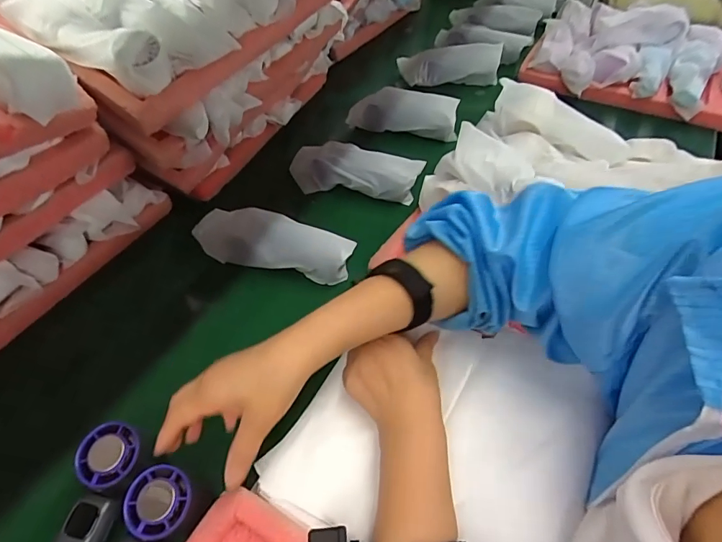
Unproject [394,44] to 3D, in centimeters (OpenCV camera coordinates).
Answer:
(8.6, -58.0, 110.5)

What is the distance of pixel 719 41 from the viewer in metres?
0.882

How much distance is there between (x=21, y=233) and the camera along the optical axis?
1.629 feet

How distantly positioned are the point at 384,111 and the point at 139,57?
0.409m

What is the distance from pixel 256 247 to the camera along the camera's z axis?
1.740ft

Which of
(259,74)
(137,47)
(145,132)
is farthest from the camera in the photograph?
(259,74)

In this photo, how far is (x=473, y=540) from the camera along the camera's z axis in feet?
1.109

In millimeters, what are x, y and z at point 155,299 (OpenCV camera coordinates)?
(-323, 45, 672)

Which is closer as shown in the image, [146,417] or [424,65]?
[146,417]

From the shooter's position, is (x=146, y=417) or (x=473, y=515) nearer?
(x=473, y=515)

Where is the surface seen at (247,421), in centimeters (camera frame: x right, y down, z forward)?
(-8.8, 11.7, 33.4)

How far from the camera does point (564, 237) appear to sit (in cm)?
32.5

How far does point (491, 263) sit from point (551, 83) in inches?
27.10

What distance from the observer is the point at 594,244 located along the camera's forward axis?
310 millimetres

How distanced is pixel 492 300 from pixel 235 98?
1.450 feet

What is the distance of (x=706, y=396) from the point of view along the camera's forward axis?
221 millimetres

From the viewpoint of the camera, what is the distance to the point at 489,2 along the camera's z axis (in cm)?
111.4

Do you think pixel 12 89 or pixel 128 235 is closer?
pixel 12 89

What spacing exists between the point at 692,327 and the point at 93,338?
0.698 metres

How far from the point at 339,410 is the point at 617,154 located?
524 millimetres

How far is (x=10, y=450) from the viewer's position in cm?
59.2

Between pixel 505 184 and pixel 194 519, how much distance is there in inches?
18.95

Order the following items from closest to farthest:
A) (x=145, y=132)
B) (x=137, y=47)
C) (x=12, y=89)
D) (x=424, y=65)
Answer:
(x=12, y=89), (x=137, y=47), (x=145, y=132), (x=424, y=65)
